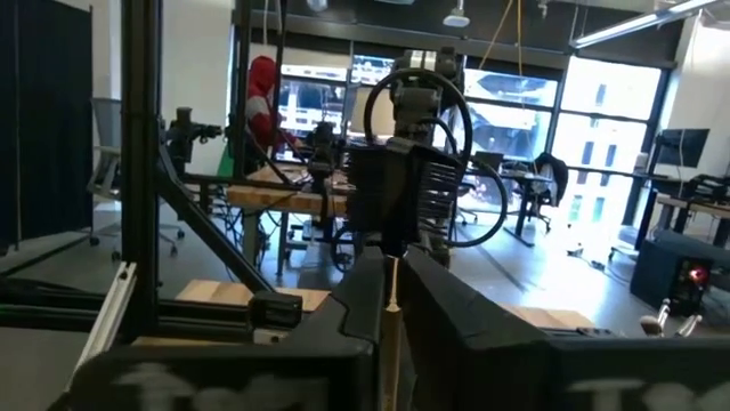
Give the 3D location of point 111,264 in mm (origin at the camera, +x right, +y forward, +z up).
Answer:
(-1767, 2581, -443)

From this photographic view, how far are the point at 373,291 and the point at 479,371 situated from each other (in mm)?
29

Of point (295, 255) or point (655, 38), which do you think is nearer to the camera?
point (295, 255)

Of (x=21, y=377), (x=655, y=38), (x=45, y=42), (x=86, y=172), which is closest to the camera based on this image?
(x=21, y=377)

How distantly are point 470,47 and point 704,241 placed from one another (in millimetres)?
2883

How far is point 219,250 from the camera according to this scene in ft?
1.606

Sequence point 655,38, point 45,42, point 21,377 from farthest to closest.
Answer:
1. point 655,38
2. point 45,42
3. point 21,377

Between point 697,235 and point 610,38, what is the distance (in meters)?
2.473

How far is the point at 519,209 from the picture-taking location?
4.551m

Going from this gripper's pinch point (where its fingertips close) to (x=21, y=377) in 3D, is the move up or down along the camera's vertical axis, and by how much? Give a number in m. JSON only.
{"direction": "down", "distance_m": 0.178}

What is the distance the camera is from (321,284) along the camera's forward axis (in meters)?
2.416

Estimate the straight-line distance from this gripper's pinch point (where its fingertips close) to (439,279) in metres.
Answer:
0.028

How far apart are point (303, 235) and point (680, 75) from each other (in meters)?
4.626

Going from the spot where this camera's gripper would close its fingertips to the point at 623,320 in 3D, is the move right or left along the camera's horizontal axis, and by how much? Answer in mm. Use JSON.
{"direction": "right", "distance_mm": 1782}

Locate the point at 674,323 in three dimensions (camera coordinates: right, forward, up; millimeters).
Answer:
(2249, 2643, -883)

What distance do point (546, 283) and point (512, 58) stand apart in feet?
8.683

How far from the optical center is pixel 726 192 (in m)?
3.022

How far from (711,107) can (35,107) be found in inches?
243.07

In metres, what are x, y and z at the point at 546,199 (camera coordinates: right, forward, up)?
(2.232, 4.476, 0.024)

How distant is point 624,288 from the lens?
10.273ft

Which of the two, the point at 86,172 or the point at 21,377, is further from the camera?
the point at 86,172

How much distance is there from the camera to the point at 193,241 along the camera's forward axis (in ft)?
10.099

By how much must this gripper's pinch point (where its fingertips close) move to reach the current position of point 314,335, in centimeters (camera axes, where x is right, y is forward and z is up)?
(-1.8, -4.9, -0.3)

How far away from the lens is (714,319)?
264.0cm

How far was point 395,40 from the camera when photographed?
4.061m

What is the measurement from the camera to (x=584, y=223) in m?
4.549

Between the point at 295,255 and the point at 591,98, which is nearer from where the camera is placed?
the point at 295,255
